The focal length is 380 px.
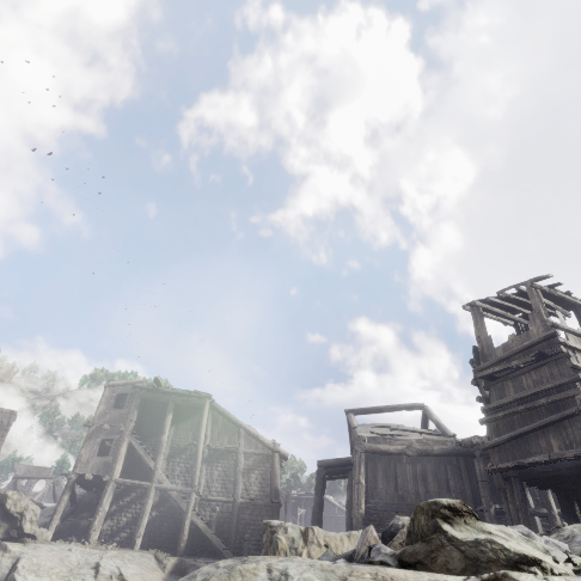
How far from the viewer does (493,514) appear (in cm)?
1657

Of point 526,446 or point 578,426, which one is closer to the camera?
point 578,426

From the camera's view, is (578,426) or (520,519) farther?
(520,519)

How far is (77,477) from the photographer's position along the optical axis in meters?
22.5

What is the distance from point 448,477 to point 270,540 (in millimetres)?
13724

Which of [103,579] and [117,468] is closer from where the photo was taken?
[103,579]

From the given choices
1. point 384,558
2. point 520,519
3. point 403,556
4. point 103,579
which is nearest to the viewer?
point 403,556

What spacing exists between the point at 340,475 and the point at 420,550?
26176mm

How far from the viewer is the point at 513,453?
12903 mm

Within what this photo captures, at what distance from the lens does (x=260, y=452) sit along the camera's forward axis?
2677cm

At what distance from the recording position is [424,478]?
64.2 ft

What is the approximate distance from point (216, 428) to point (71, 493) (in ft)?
30.0

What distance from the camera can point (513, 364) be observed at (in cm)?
1354

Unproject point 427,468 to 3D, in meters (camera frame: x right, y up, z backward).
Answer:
(6.63, -8.65, -19.83)

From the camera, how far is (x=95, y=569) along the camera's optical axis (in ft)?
56.4

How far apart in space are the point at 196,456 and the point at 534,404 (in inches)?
740

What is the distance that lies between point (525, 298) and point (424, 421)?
528 inches

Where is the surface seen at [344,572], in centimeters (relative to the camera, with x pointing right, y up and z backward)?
(42, -221, -323)

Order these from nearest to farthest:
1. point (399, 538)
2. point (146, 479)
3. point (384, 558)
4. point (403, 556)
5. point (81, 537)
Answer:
point (403, 556)
point (384, 558)
point (399, 538)
point (81, 537)
point (146, 479)

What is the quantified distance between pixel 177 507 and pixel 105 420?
273 inches

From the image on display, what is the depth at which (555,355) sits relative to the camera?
1234cm

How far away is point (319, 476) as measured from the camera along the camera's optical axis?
24.5 m

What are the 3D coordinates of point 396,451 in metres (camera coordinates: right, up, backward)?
(5.26, -8.07, -20.28)
